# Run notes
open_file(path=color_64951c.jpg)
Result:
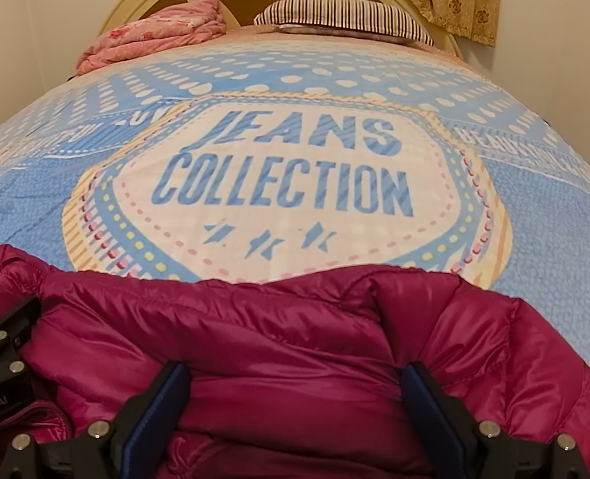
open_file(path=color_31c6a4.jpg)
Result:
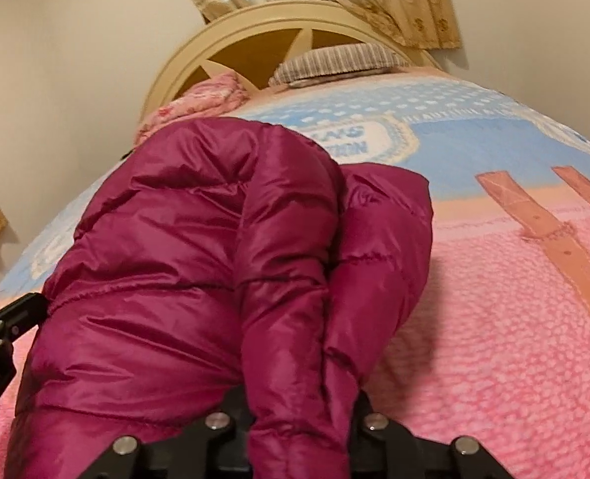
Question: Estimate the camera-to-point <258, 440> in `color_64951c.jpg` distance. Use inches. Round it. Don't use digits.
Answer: Three inches

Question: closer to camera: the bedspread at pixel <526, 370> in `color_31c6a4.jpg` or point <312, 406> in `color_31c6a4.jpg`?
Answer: Point <312, 406> in `color_31c6a4.jpg`

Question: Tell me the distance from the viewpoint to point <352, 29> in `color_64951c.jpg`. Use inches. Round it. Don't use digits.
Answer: Thirty-five inches

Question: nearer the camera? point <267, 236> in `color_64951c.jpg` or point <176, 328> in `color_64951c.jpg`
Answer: Point <176, 328> in `color_64951c.jpg`

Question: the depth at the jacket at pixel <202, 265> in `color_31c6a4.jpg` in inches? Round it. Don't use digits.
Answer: Five inches

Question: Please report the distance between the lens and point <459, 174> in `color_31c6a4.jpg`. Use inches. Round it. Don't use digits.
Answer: Twelve inches

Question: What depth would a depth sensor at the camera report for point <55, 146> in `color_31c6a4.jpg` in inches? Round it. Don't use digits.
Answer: Sixty-four inches

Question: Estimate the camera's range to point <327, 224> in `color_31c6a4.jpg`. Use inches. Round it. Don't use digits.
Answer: Four inches

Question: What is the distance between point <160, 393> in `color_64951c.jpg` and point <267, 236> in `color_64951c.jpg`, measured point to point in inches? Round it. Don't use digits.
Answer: Four inches

